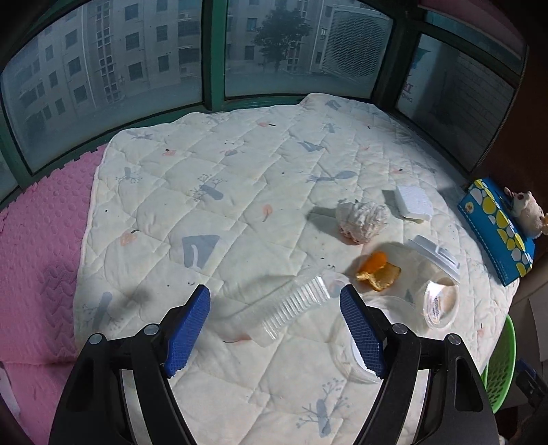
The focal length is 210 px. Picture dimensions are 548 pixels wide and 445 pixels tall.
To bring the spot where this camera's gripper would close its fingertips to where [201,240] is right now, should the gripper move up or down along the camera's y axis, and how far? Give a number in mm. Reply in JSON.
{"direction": "up", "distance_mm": 27}

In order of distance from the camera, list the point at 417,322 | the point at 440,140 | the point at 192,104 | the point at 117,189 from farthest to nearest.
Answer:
1. the point at 440,140
2. the point at 192,104
3. the point at 117,189
4. the point at 417,322

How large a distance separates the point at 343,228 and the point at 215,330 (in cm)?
18.2

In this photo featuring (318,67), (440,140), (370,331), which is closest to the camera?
(370,331)

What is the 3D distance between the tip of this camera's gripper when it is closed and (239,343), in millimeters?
86

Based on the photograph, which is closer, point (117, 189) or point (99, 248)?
point (99, 248)

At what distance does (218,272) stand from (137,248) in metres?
0.107

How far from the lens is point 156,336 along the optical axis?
2.59 inches

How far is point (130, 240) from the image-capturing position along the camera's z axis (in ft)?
0.716

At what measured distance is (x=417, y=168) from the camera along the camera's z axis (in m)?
0.390

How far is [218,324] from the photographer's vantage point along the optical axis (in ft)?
0.597

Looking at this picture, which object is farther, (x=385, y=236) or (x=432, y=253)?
(x=385, y=236)

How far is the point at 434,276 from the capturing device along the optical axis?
0.595 ft

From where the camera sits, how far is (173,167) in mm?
302

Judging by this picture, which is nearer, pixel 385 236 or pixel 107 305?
pixel 107 305

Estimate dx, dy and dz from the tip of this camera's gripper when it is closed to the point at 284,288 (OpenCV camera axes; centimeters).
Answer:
(1.2, 2.2, 8.2)

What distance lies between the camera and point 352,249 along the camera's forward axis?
0.807ft

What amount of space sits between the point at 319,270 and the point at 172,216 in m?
0.192

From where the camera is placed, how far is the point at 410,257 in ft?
0.698

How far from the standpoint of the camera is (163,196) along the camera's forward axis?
26.5 cm

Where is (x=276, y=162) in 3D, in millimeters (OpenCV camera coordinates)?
(4, -115, 331)

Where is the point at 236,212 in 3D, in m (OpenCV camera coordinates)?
(-0.046, -0.025, 0.262)

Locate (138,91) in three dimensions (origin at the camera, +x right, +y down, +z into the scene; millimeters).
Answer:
(-314, -329, 333)

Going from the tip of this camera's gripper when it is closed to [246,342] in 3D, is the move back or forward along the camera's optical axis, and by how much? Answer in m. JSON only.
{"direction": "forward", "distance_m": 0.045}

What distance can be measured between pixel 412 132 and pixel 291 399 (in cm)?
79.1

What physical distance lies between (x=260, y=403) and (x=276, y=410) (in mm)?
17

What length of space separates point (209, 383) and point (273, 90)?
640mm
